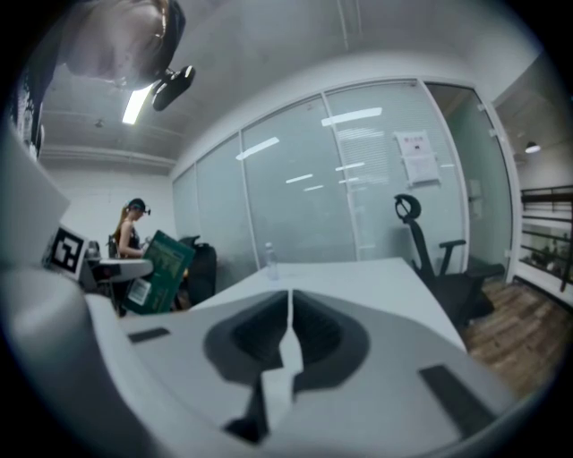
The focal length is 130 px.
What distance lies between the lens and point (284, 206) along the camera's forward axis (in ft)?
4.38

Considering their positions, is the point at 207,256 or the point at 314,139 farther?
the point at 314,139

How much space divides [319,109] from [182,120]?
3.03 meters

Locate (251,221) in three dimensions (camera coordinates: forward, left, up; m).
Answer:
(1.513, 0.455, 0.032)

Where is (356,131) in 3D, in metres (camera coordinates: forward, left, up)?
(0.992, -0.591, 0.835)

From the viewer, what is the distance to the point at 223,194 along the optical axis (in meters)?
1.69

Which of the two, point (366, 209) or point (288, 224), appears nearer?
point (366, 209)

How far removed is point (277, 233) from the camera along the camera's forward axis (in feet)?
4.55

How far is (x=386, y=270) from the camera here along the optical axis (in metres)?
0.61

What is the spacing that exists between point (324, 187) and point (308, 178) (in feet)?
0.58

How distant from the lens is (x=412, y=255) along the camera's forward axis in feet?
2.92

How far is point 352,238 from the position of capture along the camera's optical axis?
43.13 inches

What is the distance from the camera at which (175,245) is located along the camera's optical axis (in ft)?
0.69

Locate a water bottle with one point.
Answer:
[269,259]

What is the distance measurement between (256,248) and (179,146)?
3.02 m

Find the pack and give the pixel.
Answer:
[157, 271]

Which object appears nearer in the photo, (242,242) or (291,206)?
(291,206)

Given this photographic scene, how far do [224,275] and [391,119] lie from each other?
8.982 ft

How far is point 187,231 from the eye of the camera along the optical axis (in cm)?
217.6
